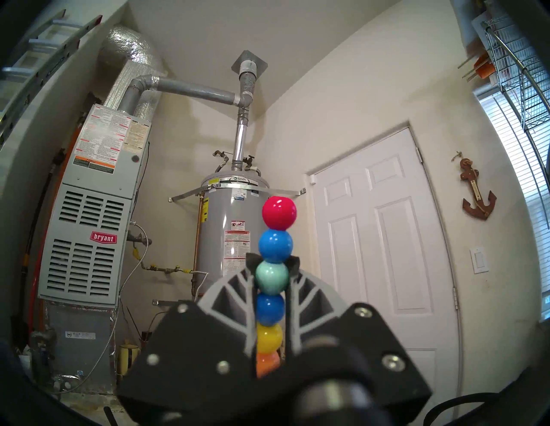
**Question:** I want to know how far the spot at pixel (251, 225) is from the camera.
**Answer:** 1.58 m.

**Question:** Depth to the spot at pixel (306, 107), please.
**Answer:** 1.97 m.

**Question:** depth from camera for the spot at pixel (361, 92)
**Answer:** 1.49 m.

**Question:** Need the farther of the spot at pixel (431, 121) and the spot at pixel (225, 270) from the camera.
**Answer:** The spot at pixel (225, 270).

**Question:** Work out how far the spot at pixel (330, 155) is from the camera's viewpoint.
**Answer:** 1.61 m.

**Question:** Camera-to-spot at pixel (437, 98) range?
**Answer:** 1.03 m.

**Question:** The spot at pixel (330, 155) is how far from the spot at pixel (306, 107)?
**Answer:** 0.68 m.

